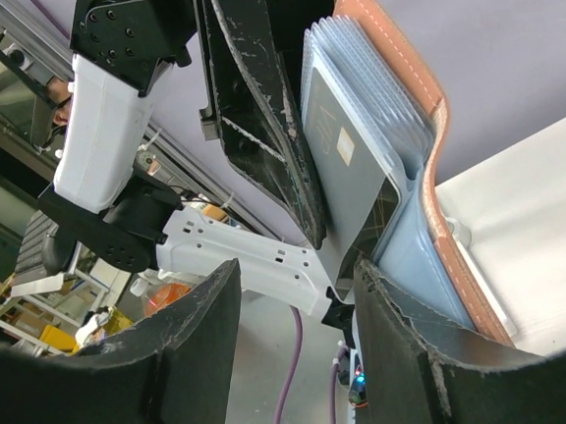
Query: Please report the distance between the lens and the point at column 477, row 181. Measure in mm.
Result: That's 627 mm.
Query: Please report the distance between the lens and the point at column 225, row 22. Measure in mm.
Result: That's 158 mm.
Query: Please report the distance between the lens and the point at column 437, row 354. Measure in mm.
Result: That's 67 mm.
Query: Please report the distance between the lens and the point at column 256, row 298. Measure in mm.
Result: That's 860 mm.
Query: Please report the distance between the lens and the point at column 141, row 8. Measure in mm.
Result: That's 262 mm.
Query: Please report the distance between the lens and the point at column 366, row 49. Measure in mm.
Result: That's 131 mm.
